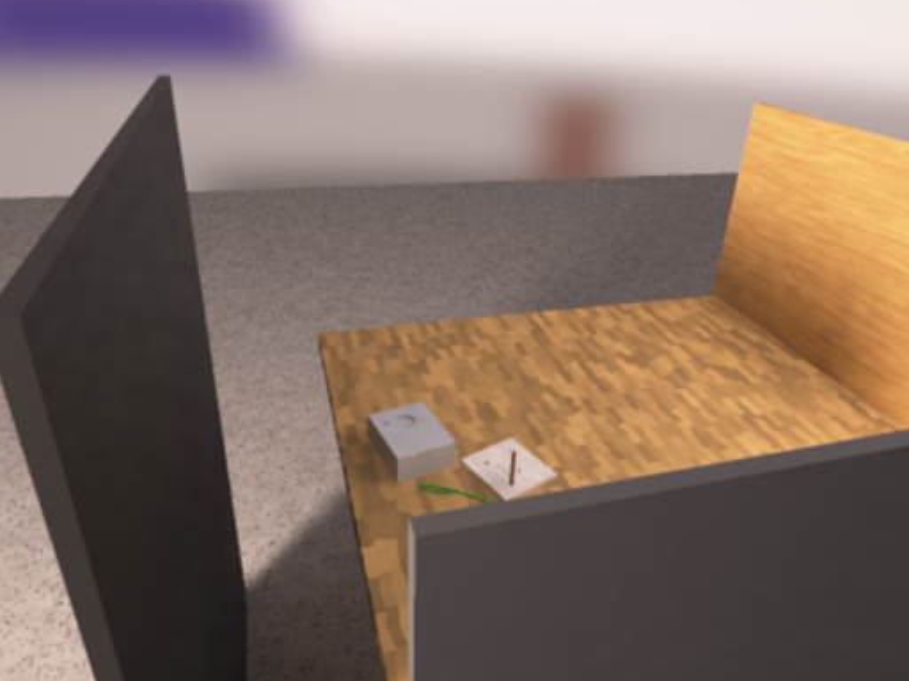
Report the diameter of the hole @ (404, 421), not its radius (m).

0.041

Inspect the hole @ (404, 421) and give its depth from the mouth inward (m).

0.007

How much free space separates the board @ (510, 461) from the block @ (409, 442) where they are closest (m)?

0.012

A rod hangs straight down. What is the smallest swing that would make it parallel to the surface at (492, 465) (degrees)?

89

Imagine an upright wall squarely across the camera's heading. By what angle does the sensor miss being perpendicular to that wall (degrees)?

61

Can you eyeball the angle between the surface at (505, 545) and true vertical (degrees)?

0

